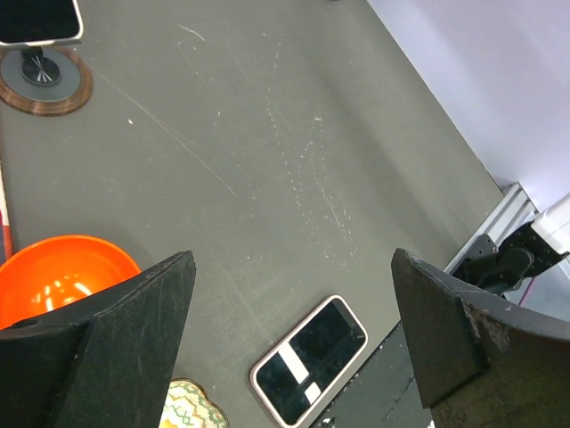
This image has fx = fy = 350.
Q: what's the forward distance to the round-based stand seen at (50, 84) from the fingertips along the gripper's axis
A: Approx. 10.1 inches
Q: L/R offset to the round-based stand seen at (50, 84) from the tips?
A: Left 10.2 inches
